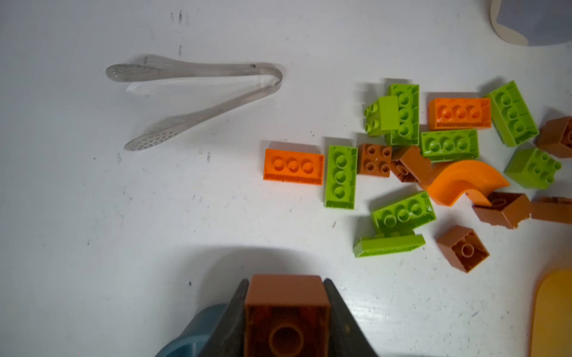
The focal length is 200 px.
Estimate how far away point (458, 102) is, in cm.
22.8
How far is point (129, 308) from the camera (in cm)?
21.8
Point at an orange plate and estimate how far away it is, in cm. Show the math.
Pixel: (289, 166)
Edge pixels: (264, 164), (323, 169)
Span in the image = √((323 − 264)² + (169 − 164)²) = 59 px
Real span ≈ 6.4 cm
Distance = focal length × real span ÷ span in the image = 200 × 6.4 ÷ 59 = 21.7 cm
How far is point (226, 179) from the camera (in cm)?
22.6
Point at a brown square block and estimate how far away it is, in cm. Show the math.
Pixel: (511, 210)
Edge pixels: (501, 225), (503, 192)
Span in the image = √((503 − 501)² + (225 − 192)²) = 33 px
Real span ≈ 3.6 cm
Distance = focal length × real span ÷ span in the image = 200 × 3.6 ÷ 33 = 21.8 cm
